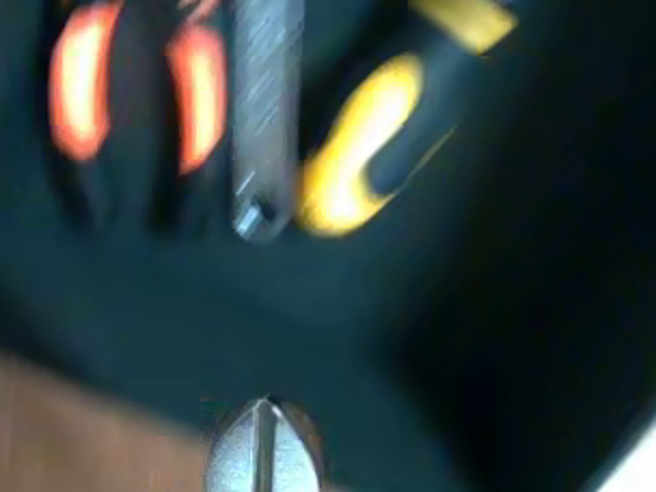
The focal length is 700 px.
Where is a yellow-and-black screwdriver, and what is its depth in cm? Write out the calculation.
Pixel: (391, 130)
Edge pixels: (378, 45), (460, 93)
Span in pixels = sqrt((460 - 378)^2 + (93 - 45)^2) = 95 px
Real span ≈ 2.4 cm
Distance = focal length * real span / span in pixels = 700 * 2.4 / 95 = 17.7 cm
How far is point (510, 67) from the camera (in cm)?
19.0
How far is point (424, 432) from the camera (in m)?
0.209
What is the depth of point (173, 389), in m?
0.182
